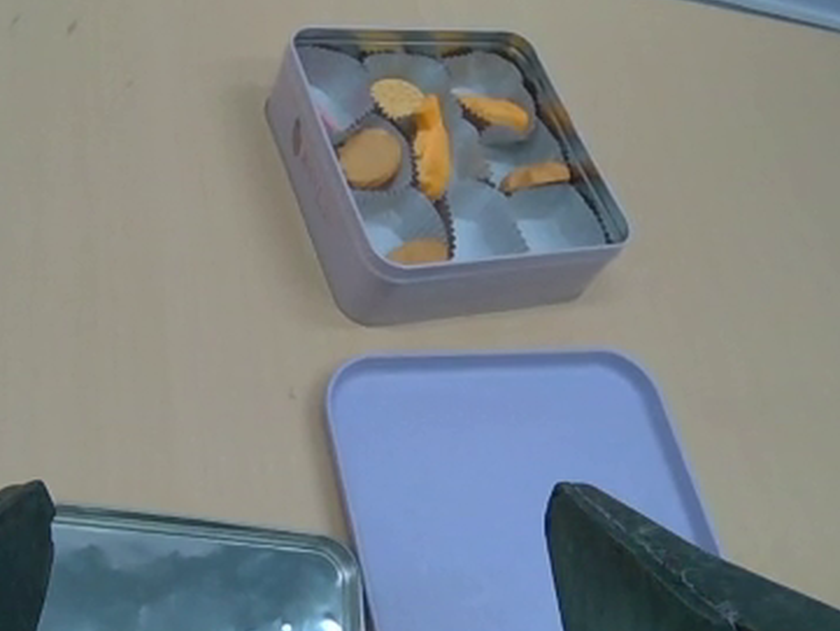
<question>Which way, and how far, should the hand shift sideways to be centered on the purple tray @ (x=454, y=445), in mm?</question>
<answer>Right: 74 mm</answer>
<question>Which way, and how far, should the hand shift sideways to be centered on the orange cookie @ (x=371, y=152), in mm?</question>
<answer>Right: 30 mm</answer>
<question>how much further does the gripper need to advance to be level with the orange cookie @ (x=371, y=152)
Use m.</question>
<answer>0.387 m</answer>
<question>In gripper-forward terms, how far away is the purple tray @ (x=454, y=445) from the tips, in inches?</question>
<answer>8.6 in</answer>
